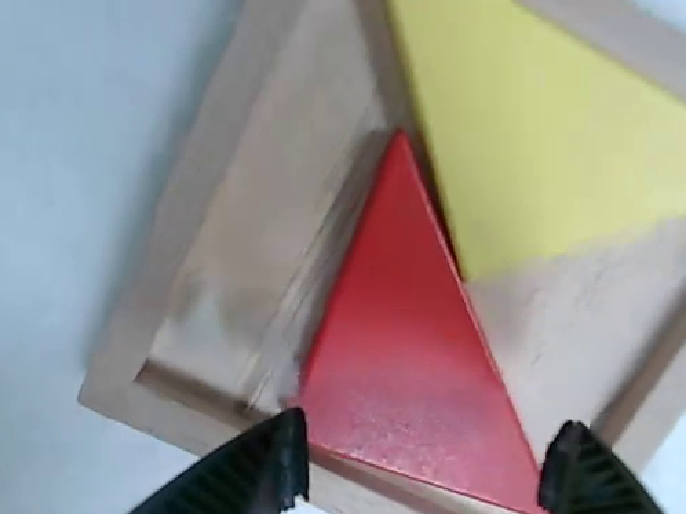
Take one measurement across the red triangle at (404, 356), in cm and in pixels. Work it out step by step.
True span ≈ 4.4 cm
Edges: (299, 399), (478, 327)
Span in pixels = √((478 − 299)² + (399 − 327)²) = 193 px
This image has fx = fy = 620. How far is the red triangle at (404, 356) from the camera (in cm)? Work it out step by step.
Depth = focal length × true span ÷ span in pixels = 620 × 4.4 ÷ 193 = 14.1 cm
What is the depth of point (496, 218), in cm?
13.1
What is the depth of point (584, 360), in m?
0.15
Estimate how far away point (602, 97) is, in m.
0.12
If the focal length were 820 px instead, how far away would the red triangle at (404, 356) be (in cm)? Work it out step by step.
Depth = focal length × true span ÷ span in pixels = 820 × 4.4 ÷ 193 = 18.7 cm
